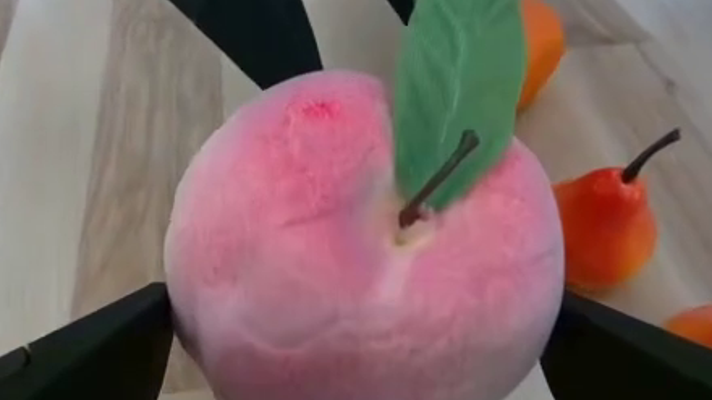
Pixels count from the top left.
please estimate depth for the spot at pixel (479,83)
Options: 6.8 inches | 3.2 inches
3.2 inches
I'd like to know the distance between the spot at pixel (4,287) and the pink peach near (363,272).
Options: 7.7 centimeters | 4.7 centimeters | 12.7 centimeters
12.7 centimeters
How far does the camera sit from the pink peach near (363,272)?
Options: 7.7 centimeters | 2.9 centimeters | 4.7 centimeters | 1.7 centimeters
7.7 centimeters
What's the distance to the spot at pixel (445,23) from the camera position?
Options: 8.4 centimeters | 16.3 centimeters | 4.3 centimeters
8.4 centimeters
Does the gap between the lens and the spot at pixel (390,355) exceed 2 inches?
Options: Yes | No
Yes
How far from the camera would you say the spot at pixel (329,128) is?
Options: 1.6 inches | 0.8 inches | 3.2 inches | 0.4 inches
3.2 inches
